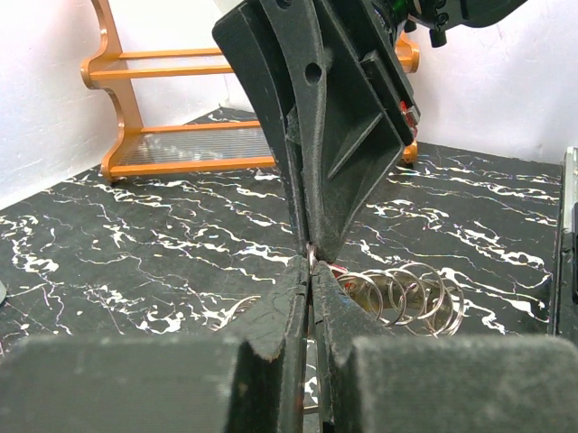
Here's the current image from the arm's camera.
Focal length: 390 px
Of the two, pixel (47,192) and pixel (382,147), the one nearest the camera is pixel (382,147).
Of the two, pixel (490,124) and pixel (90,221), the one nearest the camera is pixel (90,221).
Of the two, pixel (133,410) and pixel (486,124), the one nearest the camera is pixel (133,410).
